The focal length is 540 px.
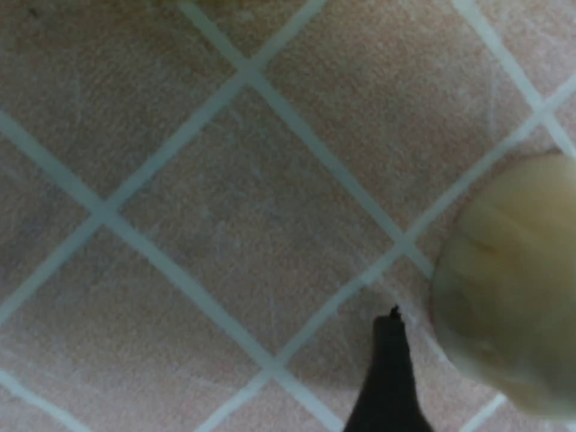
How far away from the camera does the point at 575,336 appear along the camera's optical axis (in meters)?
0.112

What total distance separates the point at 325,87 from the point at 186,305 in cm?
5.4

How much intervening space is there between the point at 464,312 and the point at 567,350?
0.022m

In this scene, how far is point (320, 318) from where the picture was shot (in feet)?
0.397

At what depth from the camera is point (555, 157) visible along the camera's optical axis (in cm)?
11.7

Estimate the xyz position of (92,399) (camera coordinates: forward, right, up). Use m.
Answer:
(0.120, -0.042, -0.040)

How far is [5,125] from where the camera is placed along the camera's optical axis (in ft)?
0.344

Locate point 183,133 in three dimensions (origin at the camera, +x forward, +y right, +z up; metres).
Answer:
(0.109, -0.021, 0.016)

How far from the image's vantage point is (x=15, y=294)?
112 mm

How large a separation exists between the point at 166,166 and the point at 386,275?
0.173ft

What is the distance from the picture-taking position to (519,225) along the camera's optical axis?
0.113m

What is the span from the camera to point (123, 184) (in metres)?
0.110

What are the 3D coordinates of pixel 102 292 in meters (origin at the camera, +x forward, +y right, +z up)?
(0.114, -0.038, -0.016)

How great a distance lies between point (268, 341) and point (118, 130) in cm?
5.5

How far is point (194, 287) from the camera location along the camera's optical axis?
116mm

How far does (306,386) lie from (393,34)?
7.9cm

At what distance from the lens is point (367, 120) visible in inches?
4.41

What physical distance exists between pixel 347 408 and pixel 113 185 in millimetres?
73
